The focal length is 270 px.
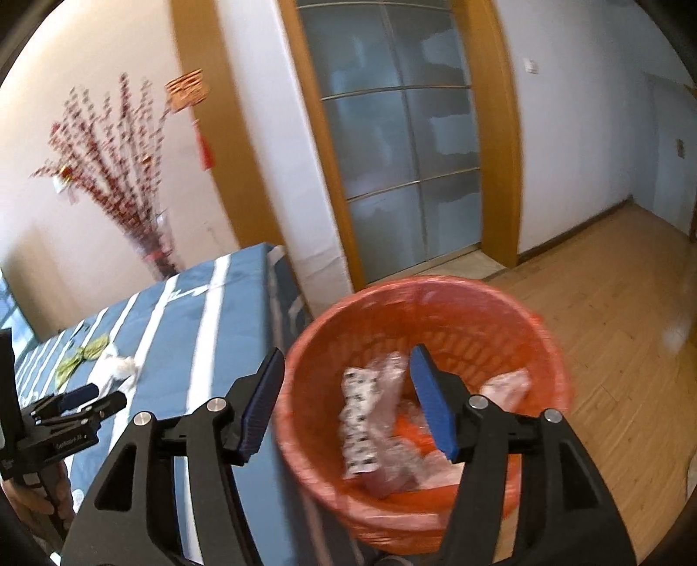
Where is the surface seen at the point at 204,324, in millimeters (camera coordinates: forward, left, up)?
(340, 203, -59)

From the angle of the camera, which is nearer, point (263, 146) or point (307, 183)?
point (263, 146)

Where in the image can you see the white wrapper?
(122,368)

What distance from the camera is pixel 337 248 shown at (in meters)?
1.043

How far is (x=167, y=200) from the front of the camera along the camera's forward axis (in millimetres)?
745

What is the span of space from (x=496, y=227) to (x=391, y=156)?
0.765 m

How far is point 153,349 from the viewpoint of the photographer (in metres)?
0.313

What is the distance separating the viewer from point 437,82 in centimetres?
105.0

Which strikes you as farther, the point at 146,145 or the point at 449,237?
the point at 449,237

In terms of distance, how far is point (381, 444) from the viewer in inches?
10.46

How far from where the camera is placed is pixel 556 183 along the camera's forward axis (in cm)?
124.7

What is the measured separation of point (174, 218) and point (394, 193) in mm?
1030

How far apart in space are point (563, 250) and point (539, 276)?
17.52 inches

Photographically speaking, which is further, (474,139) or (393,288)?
(474,139)

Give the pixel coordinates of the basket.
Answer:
[427, 500]

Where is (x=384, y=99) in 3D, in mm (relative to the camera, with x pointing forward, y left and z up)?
(1053, -175, 869)

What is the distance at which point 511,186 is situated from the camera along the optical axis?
1.169 metres

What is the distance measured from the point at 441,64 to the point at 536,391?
1509 millimetres

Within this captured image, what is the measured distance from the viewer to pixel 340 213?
0.954 meters
